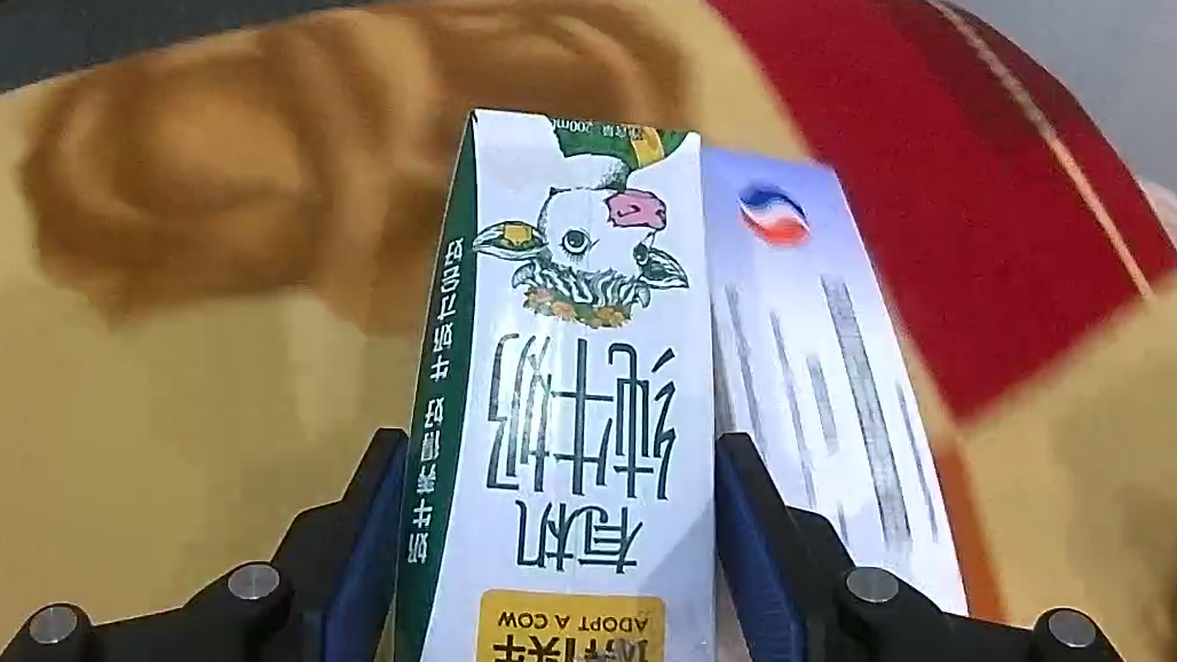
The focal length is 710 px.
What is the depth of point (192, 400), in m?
0.132
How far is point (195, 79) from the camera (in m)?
0.173
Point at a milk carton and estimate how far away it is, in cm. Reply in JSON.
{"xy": [555, 653], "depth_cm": 8.7}
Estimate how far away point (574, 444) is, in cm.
10.2
